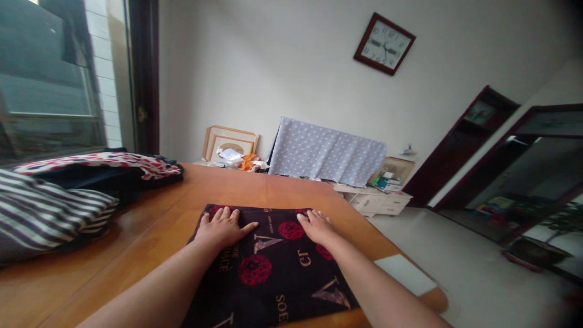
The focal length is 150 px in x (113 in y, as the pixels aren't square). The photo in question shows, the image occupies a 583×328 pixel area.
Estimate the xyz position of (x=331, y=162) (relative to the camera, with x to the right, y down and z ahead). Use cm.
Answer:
(43.3, -8.1, 163.7)

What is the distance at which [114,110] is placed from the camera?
1.080 metres

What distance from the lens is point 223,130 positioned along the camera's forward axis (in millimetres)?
1436

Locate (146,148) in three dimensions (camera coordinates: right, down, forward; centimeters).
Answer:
(-119.2, -21.3, 118.9)

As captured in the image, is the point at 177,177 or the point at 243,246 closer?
the point at 243,246

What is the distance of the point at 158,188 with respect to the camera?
0.549 meters

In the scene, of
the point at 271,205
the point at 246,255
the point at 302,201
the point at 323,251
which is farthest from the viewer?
the point at 302,201

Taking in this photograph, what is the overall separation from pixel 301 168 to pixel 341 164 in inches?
19.29

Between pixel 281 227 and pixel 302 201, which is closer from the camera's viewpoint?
pixel 281 227

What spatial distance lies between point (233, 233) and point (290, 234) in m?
0.165

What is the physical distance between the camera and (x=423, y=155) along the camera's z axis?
7.387ft

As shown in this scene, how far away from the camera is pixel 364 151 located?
1656mm

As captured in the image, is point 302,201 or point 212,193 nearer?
point 212,193

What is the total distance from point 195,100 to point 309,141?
125.6 cm

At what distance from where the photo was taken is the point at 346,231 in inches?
20.37

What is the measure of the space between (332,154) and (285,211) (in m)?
1.224

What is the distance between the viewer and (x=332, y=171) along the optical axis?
1.710 metres

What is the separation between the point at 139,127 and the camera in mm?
1086

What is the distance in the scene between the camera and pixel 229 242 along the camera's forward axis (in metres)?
0.327

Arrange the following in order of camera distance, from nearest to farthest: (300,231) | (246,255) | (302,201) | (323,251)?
(246,255)
(323,251)
(300,231)
(302,201)

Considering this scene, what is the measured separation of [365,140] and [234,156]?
56.35 inches

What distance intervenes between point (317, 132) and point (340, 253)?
131.0cm

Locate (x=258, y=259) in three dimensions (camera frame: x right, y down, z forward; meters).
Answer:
(-0.078, 0.275, 0.331)
